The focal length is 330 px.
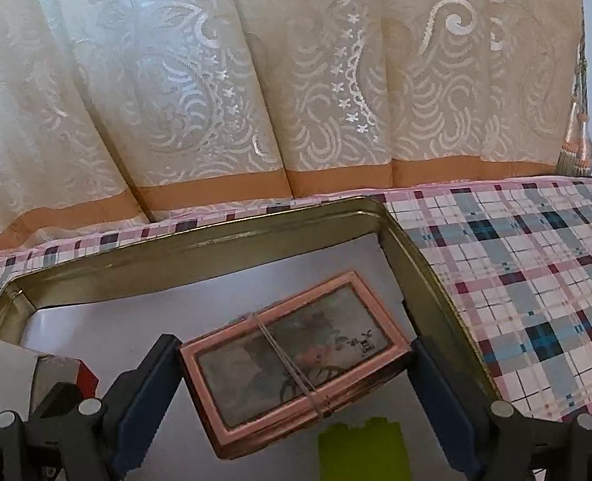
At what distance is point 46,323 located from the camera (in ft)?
0.66

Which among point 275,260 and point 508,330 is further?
point 275,260

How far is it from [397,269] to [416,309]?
0.03m

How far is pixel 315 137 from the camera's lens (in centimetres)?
26.7

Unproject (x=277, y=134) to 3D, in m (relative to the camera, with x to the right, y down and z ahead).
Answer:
(-0.015, -0.089, 0.267)

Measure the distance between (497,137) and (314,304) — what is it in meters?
0.26

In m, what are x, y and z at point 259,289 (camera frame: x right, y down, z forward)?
(-0.023, 0.031, 0.208)

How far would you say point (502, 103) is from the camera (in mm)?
234

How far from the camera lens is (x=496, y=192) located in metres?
0.27

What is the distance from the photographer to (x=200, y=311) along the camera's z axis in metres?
0.20

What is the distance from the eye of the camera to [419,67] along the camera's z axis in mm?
219

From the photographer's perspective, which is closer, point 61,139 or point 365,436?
point 365,436

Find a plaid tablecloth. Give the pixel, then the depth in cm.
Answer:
(560, 283), 18.0 cm

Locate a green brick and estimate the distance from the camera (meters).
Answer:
[366, 474], 0.092 meters

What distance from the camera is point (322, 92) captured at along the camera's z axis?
0.24 metres

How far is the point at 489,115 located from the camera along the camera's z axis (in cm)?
24.3

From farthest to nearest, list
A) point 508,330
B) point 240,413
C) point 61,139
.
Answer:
point 61,139 → point 508,330 → point 240,413

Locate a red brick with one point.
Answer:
(86, 372)

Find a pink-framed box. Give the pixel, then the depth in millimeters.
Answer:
(296,364), 100 millimeters

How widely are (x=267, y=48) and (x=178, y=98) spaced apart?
80 mm

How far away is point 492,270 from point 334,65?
0.618 ft
